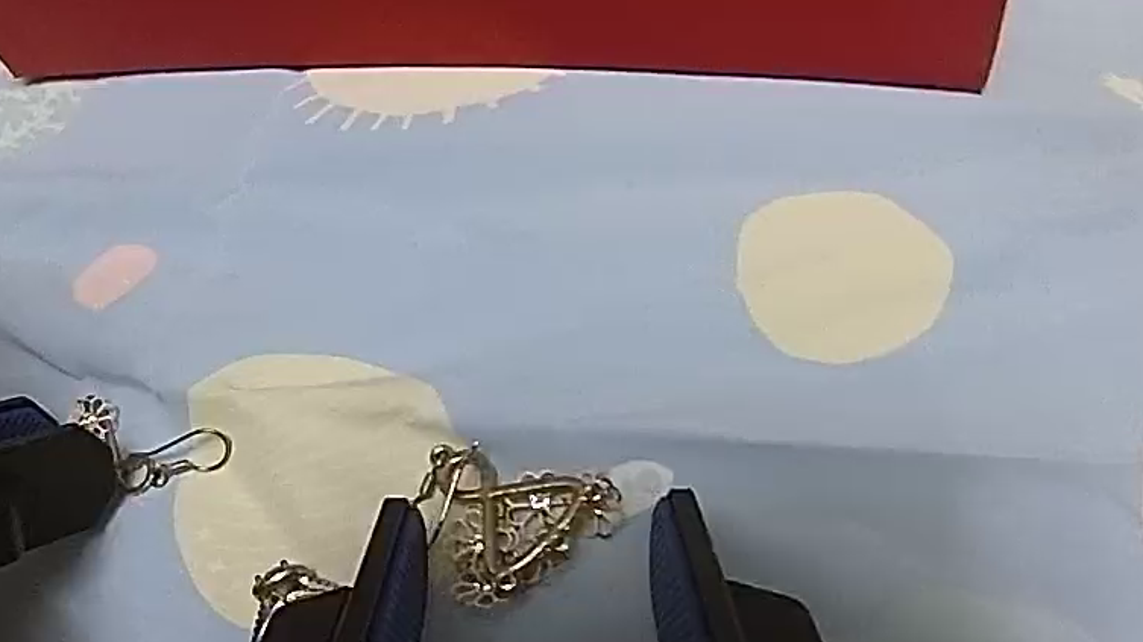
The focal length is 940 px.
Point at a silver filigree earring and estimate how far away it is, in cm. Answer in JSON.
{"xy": [524, 524], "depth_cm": 13.1}
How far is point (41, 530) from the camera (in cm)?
12.9
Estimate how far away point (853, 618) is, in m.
0.113
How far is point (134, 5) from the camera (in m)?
0.188
